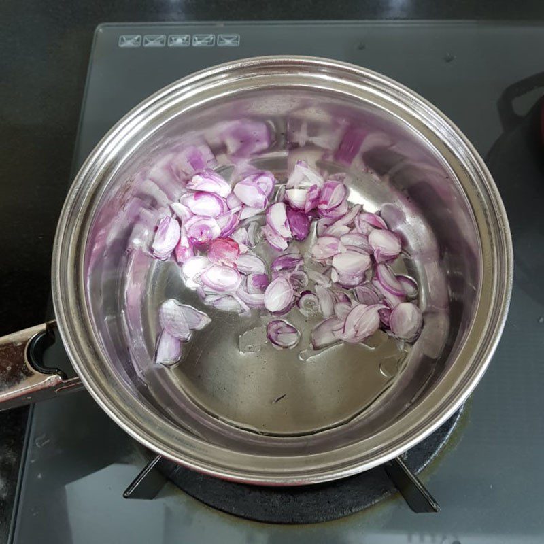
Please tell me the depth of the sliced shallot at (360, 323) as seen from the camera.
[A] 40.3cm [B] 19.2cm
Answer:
[A]
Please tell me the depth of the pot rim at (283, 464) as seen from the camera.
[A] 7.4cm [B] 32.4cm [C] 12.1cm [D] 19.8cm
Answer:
[B]
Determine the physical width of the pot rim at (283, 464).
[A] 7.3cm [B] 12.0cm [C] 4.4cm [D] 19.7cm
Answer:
[D]
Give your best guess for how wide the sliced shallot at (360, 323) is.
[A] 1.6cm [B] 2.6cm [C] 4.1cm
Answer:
[A]
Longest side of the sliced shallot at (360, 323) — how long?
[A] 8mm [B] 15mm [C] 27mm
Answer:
[C]
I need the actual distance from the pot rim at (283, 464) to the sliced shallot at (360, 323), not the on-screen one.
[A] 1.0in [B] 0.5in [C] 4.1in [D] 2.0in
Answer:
[C]
